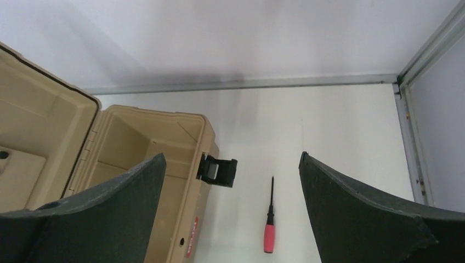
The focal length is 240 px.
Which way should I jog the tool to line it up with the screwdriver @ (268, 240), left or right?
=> Right.
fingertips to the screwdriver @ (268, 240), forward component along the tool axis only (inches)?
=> ~2.0 in.
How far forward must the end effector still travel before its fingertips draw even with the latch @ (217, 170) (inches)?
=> ~5.7 in.
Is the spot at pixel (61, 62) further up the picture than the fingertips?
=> Yes.
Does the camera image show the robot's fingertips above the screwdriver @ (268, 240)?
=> Yes.
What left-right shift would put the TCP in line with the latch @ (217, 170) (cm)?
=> Left by 3.1 cm.
